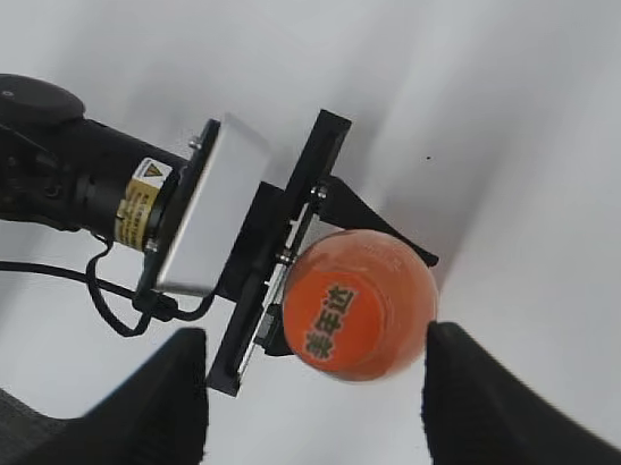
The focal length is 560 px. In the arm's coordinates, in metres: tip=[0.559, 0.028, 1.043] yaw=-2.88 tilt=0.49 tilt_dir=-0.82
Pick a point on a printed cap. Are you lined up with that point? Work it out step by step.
Printed cap: at (332, 310)
Where the gripper would land: (347, 341)
Offset right in the image ≈ -0.005 m
Offset up in the image ≈ 0.009 m
Image right, in the arm's axes = (cos(yaw), sin(yaw)) = (cos(-2.88), sin(-2.88)) = (-0.966, -0.259)
Image up, in the arm's axes = (-sin(yaw), cos(yaw)) = (0.259, -0.966)
Move = offset right × image right + offset up × image up = -0.005 × (-0.966, -0.259) + 0.009 × (0.259, -0.966) = (0.007, -0.007) m
Target = tip + move = (0.559, 0.028) + (0.007, -0.007) = (0.566, 0.021) m
Length of the move = √(0.007² + (-0.007)²) = 0.010 m
Lined up (within 0.02 m)? 0.010 < 0.02, so yes
